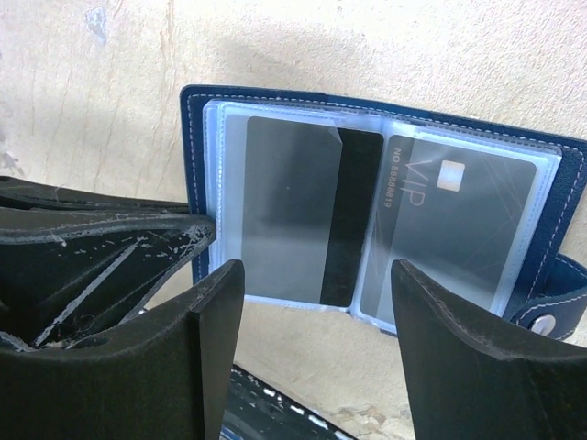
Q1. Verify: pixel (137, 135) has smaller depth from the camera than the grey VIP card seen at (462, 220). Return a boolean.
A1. False

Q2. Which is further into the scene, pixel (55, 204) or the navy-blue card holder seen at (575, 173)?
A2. Pixel (55, 204).

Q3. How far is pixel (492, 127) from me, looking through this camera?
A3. 14.0cm.

